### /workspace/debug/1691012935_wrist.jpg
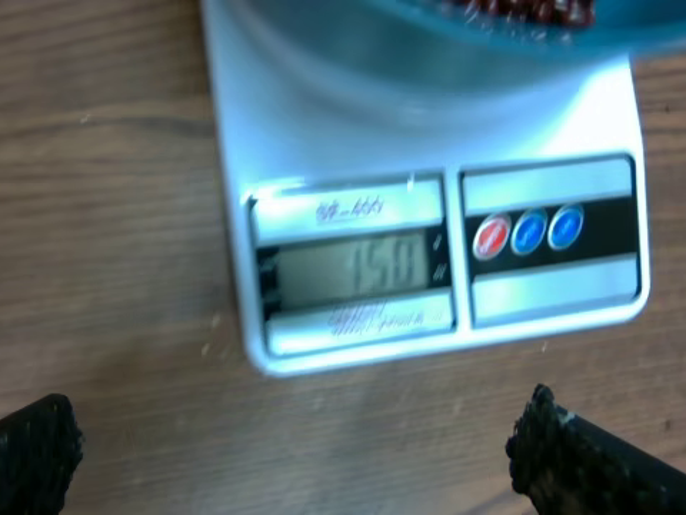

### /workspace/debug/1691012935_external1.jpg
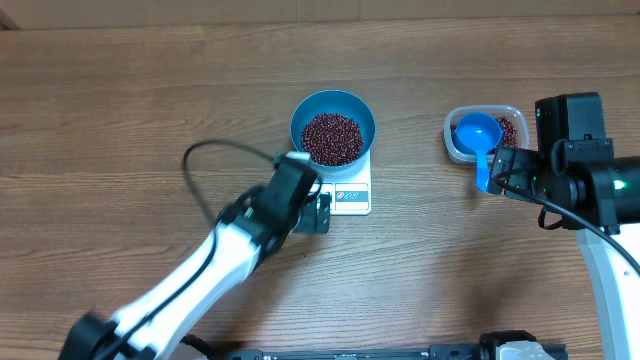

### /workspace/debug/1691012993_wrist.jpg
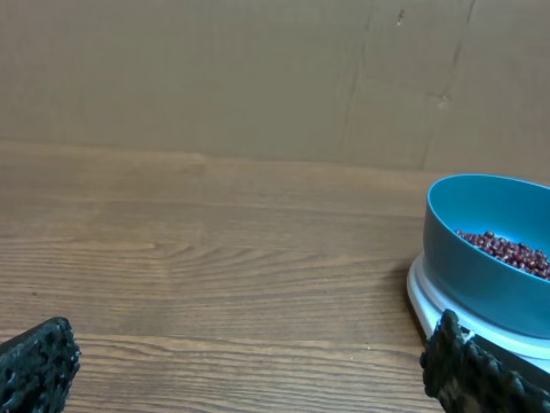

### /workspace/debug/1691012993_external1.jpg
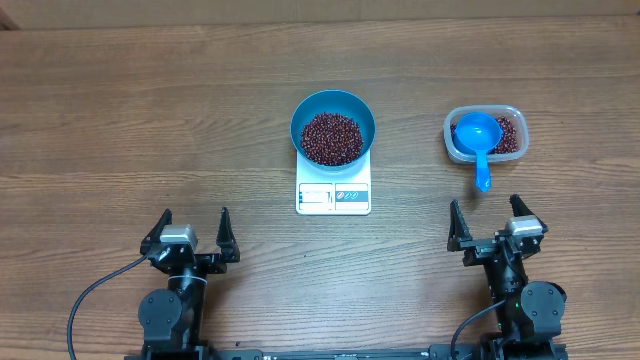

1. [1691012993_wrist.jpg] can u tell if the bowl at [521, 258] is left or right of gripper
Hmm, right.
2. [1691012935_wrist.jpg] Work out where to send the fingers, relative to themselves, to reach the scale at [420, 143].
41 mm to the right, 37 mm up and 93 mm forward from the fingertips.
